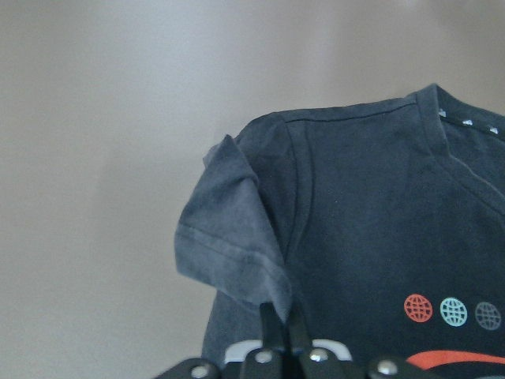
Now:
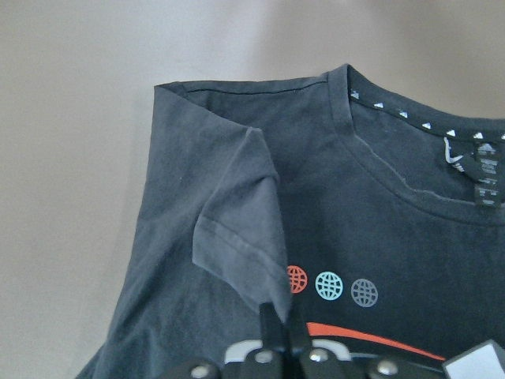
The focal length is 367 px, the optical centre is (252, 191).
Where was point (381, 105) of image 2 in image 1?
[470, 122]
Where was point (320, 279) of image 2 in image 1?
[444, 306]
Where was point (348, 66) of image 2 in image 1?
[436, 87]
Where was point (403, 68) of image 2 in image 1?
[480, 80]
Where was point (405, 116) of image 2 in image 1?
[496, 132]
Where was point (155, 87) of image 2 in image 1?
[250, 120]
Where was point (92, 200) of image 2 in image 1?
hidden
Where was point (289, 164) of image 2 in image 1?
[392, 190]
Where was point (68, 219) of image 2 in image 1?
hidden
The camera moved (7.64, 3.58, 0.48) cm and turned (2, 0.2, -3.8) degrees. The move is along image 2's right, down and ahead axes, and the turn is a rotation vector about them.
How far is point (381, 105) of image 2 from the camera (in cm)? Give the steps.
In image 1: (470, 122)
Lens distortion: small
Without the rotation = (470, 122) rotated by (-2, -0.2, 3.8) degrees = (471, 150)
Shift in x = 471 − 381 = 90 px
Pixels from centre = 471 − 252 = 219 px
Depth = (focal length × move right − pixels from centre × move ahead) ÷ shift = (367 × 7.64 − 219 × 0.48) ÷ 90 = (2803.88 − 105.12) ÷ 90 = 2698.76 ÷ 90 = 30.0 cm
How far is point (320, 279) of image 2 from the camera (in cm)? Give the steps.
In image 1: (444, 306)
Lens distortion: small
Without the rotation = (444, 306) rotated by (-2, -0.2, 3.8) degrees = (436, 333)
Shift in x = 436 − 320 = 116 px
Pixels from centre = 436 − 252 = 184 px
Depth = (focal length × move right − pixels from centre × move ahead) ÷ shift = (367 × 7.64 − 184 × 0.48) ÷ 116 = (2803.88 − 88.32) ÷ 116 = 2715.56 ÷ 116 = 23.4 cm
